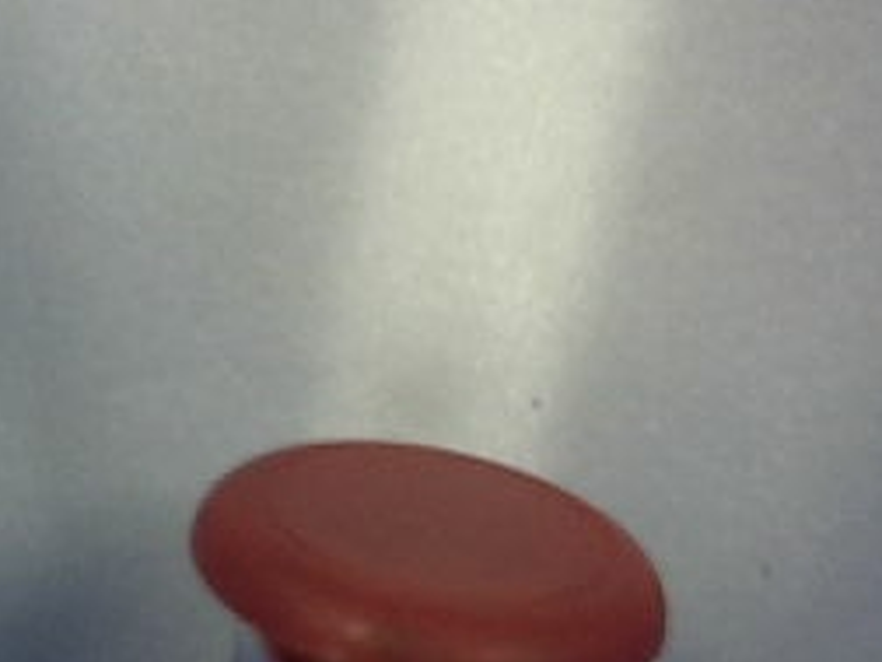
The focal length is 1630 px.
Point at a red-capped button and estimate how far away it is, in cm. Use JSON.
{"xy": [425, 586], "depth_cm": 13.2}
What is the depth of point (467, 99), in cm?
15.6
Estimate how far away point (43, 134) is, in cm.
15.8
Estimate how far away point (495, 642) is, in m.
0.130
